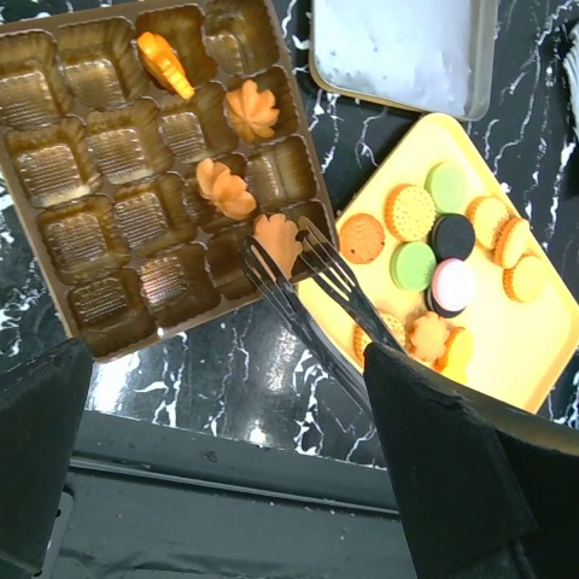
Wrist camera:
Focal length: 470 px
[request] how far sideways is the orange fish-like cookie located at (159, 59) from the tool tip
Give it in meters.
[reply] Seen from the wrist camera, the orange fish-like cookie located at (159, 59) is offset from the fingertips by 0.040 metres left.
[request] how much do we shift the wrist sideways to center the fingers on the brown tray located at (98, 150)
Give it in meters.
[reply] The side offset from the fingertips to the brown tray located at (98, 150) works out to 0.086 metres left.
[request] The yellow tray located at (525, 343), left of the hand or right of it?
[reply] The yellow tray located at (525, 343) lies to the gripper's right.
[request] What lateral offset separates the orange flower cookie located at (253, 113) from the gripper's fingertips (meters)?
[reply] To line the gripper up with the orange flower cookie located at (253, 113), it needs to move 0.012 metres right.
